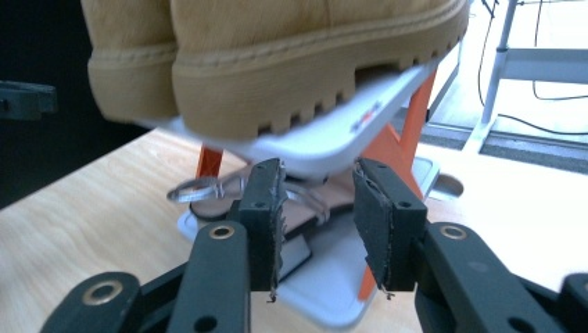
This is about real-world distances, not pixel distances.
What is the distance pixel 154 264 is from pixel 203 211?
0.330 feet

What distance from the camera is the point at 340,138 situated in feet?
0.50

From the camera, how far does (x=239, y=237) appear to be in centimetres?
6.7

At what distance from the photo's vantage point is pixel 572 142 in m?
1.36

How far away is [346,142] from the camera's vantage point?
0.15 meters

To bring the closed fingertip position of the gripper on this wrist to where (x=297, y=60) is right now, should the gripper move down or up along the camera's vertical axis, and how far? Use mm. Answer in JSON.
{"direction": "up", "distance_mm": 61}

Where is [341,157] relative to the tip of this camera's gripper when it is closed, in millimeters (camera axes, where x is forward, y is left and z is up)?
(36, -15, 11)

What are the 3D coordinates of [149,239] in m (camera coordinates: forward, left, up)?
(0.367, 0.176, -0.090)

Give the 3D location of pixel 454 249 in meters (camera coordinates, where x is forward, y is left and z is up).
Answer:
(0.063, -0.034, -0.018)

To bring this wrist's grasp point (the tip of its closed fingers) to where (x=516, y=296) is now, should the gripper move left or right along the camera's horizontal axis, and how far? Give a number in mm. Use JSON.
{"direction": "right", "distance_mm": 29}

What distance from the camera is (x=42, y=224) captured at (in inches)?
16.80

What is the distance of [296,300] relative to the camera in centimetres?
26.1

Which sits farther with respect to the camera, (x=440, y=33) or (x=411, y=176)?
(x=411, y=176)

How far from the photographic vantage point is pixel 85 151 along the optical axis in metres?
0.95

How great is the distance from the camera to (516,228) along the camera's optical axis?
29.8 centimetres

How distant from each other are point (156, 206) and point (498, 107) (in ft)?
6.18

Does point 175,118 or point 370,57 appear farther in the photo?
point 175,118

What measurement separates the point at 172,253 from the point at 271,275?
0.30 metres

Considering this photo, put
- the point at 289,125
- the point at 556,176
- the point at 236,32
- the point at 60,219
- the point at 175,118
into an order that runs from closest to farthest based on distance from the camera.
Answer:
the point at 236,32
the point at 289,125
the point at 175,118
the point at 556,176
the point at 60,219

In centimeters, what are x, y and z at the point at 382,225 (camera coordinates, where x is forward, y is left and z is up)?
(7.9, -2.3, -1.6)

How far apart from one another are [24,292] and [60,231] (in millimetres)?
94

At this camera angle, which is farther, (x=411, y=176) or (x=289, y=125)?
(x=411, y=176)

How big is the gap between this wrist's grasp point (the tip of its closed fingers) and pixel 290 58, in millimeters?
75

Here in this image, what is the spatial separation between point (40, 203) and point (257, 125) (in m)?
0.49

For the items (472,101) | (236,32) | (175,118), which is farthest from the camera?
(472,101)

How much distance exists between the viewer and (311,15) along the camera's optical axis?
0.503 ft

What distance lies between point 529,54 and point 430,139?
0.54m
